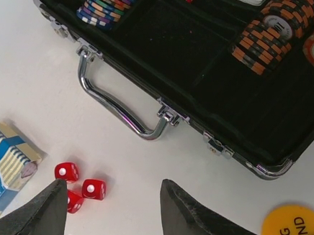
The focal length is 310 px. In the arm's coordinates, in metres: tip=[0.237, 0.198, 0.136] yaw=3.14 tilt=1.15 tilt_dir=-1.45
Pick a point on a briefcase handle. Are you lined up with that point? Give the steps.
Briefcase handle: pixel (119, 110)
Spot straight below the gripper: (155, 203)
Gap right in the image: about -0.031 m
Gap up in the image: about 0.088 m
Image right, in the arm's axes = (cos(yaw), sin(yaw)) = (cos(3.14), sin(3.14)) = (-1.000, 0.002)
Image up, in the arm's axes = (-sin(yaw), cos(yaw)) = (-0.002, -1.000)
Move = gap right * image right + gap up * image up = -0.031 * (-1.000, 0.002) + 0.088 * (-0.002, -1.000) = (0.031, -0.088) m
Target = tip + move = (0.237, 0.198) + (0.031, -0.088) = (0.268, 0.110) m
Distance to move = sqrt(0.031^2 + (-0.088)^2) = 0.093 m
Lined up (within 0.02 m)? 0.093 >= 0.02, so no
